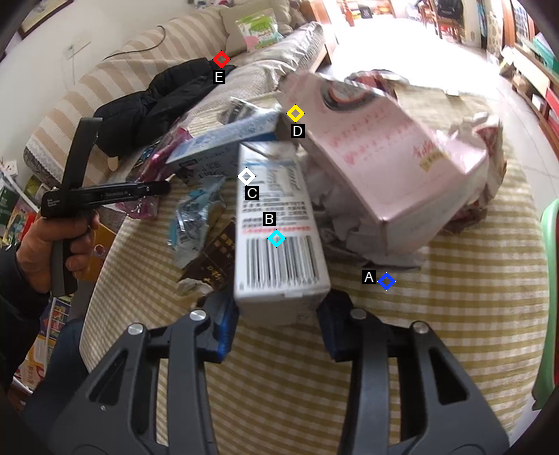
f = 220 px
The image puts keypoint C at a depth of 11.9 cm.
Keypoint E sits 106.3 cm from the camera.
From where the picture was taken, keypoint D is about 12.8 cm away.
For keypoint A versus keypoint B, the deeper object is keypoint A.
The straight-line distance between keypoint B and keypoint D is 8.5 cm.
